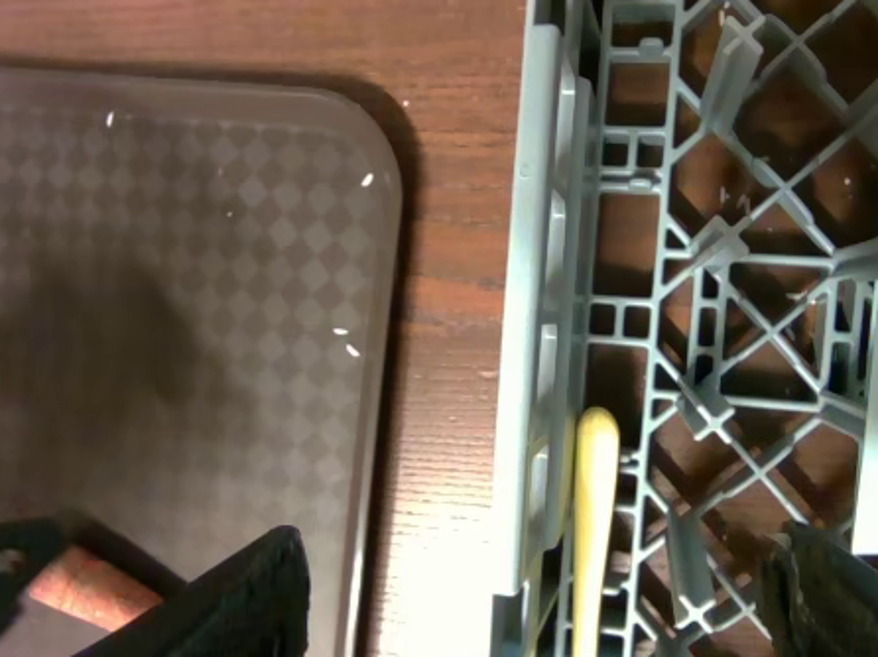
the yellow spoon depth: 10 in
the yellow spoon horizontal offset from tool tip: right 1 in
